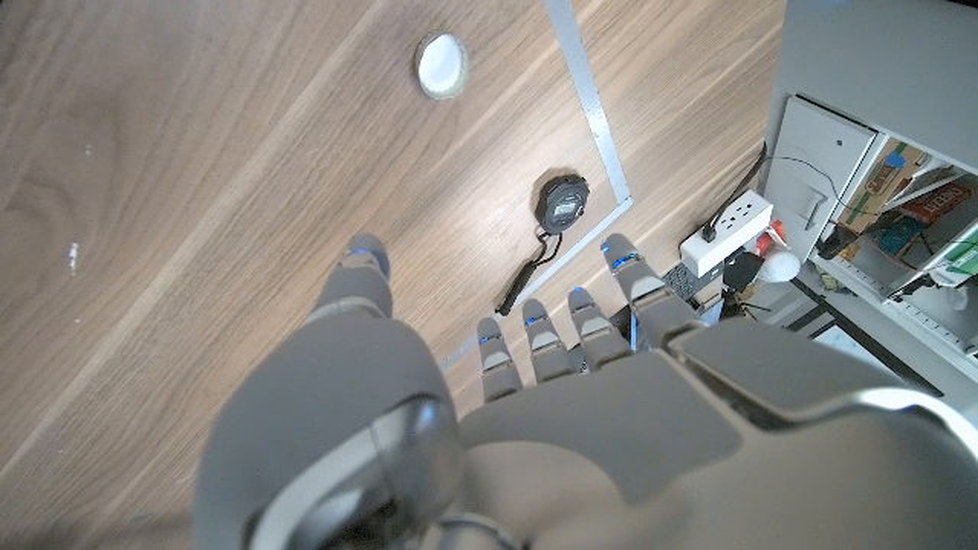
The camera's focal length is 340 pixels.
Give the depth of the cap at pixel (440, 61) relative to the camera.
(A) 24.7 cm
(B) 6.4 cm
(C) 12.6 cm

A

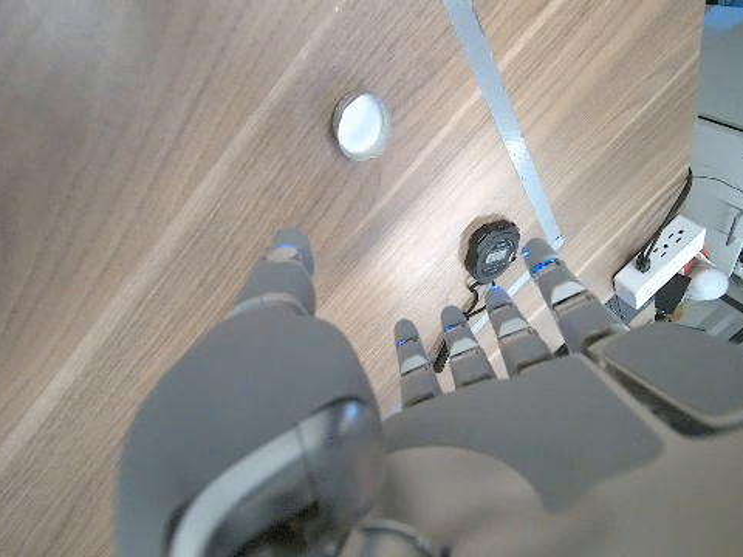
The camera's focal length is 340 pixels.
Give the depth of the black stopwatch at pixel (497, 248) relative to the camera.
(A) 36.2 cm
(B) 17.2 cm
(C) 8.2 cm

A

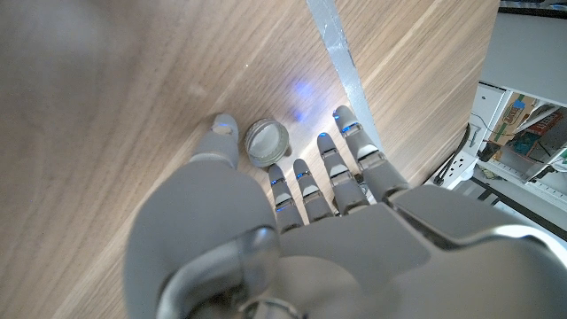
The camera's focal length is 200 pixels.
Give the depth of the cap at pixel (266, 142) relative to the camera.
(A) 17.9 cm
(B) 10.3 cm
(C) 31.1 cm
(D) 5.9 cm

A

